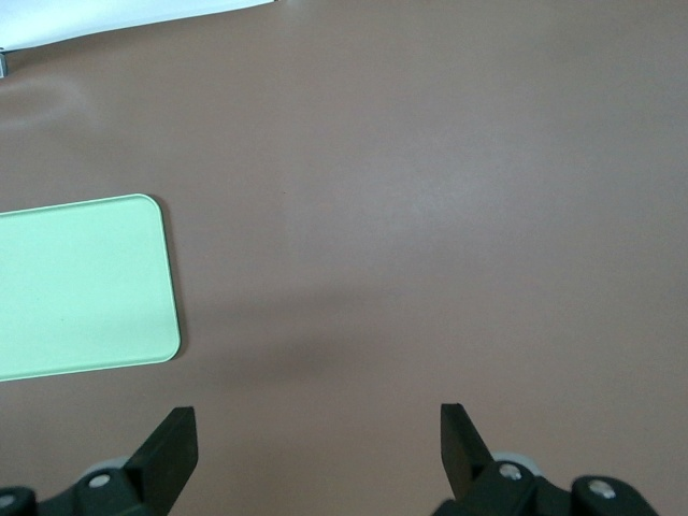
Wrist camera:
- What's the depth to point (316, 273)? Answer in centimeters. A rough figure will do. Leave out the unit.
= 64
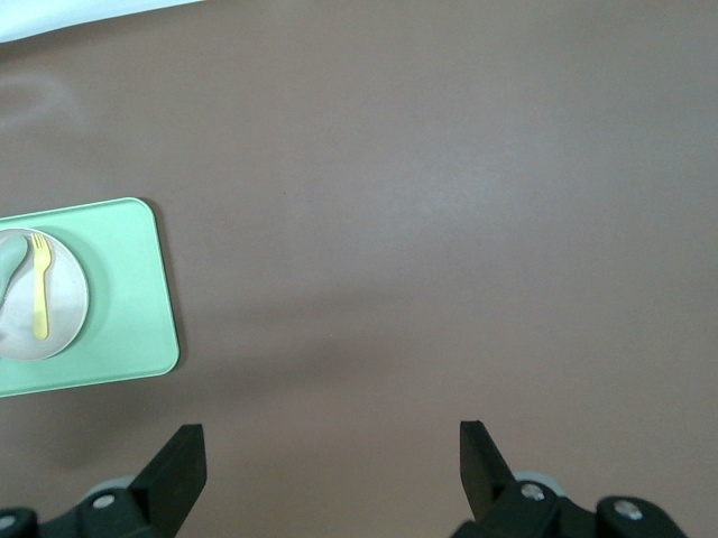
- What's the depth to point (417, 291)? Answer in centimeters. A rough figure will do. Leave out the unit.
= 62
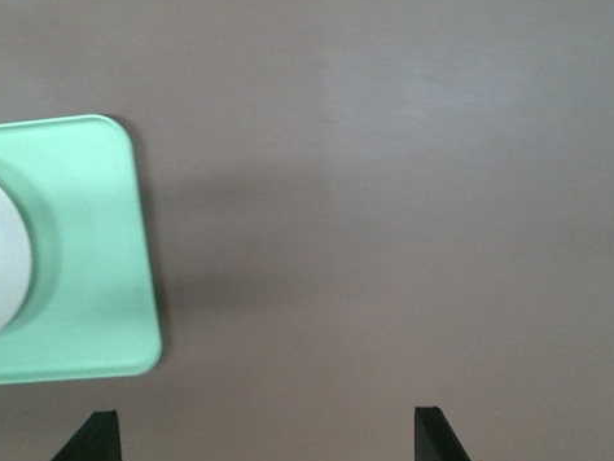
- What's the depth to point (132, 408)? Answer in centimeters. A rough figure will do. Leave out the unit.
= 53
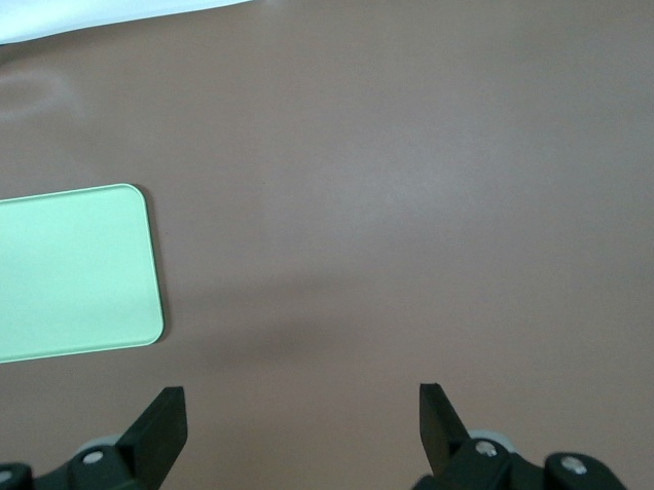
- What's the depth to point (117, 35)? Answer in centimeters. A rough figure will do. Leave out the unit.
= 63
